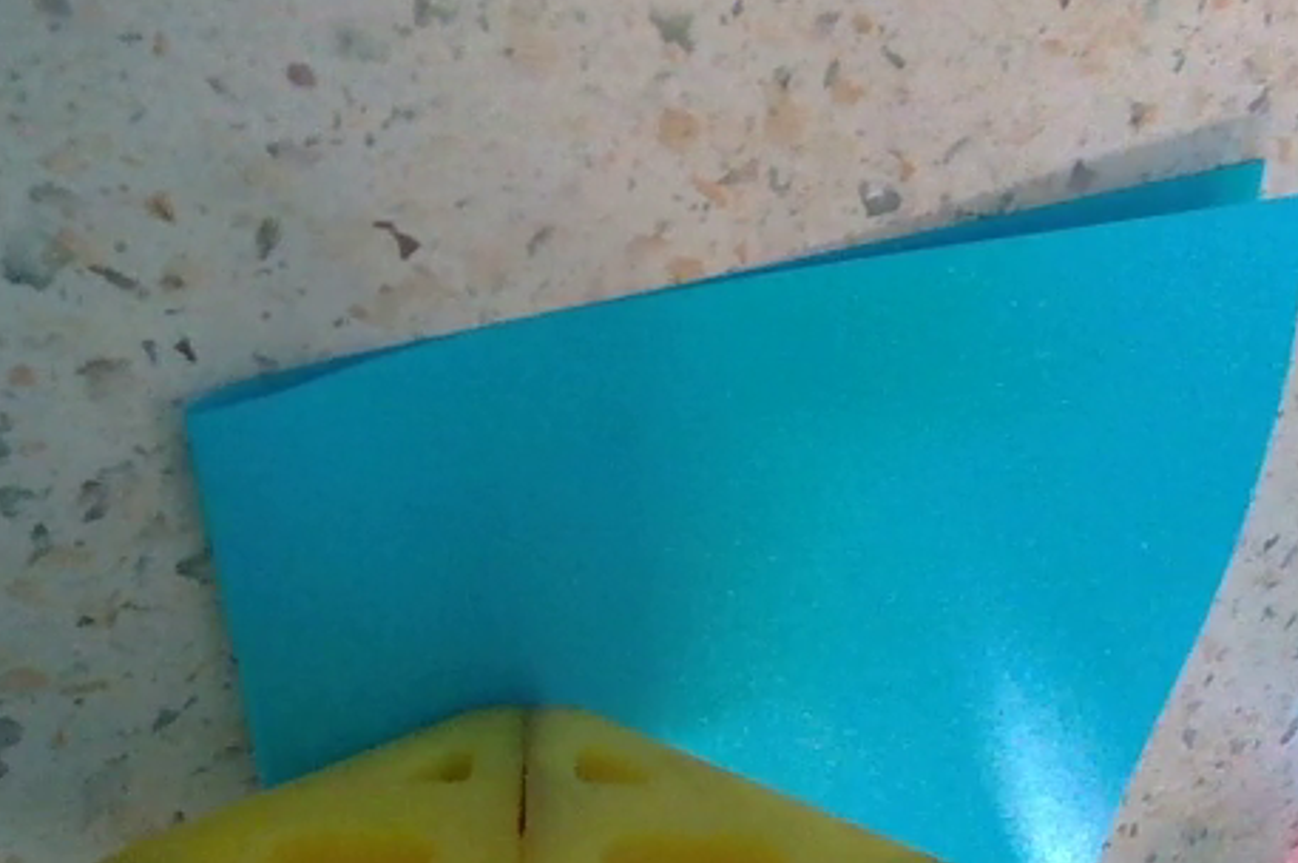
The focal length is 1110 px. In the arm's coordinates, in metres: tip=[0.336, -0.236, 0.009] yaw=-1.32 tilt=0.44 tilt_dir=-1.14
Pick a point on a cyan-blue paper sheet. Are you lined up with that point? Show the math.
Cyan-blue paper sheet: at (867, 520)
Where the gripper would land: (520, 767)
Offset right in the image ≈ 0.032 m
Offset up in the image ≈ 0.018 m
Image right, in the arm's axes = (cos(yaw), sin(yaw)) = (cos(-1.32), sin(-1.32)) = (0.248, -0.969)
Image up, in the arm's axes = (-sin(yaw), cos(yaw)) = (0.969, 0.248)
Move = offset right × image right + offset up × image up = 0.032 × (0.248, -0.969) + 0.018 × (0.969, 0.248) = (0.025, -0.027) m
New position = tip + move = (0.336, -0.236) + (0.025, -0.027) = (0.361, -0.263) m
Length of the move = √(0.025² + (-0.027)²) = 0.037 m
Lined up (within 0.02 m)? 0.037 ≥ 0.02, so no
